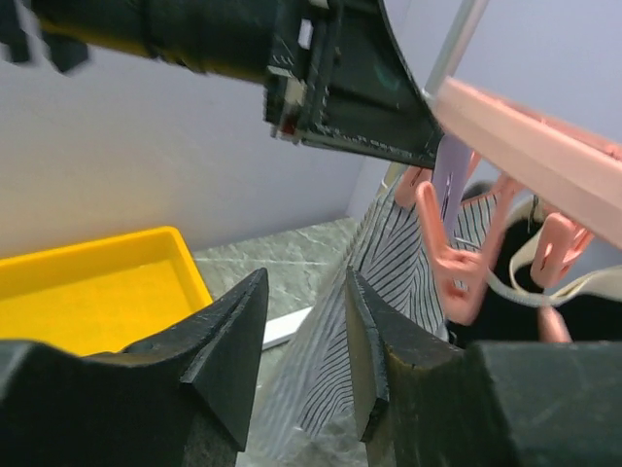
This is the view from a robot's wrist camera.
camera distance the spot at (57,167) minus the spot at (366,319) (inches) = 15
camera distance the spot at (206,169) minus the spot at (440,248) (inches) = 15
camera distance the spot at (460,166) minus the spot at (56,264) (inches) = -13
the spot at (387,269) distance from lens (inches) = 10
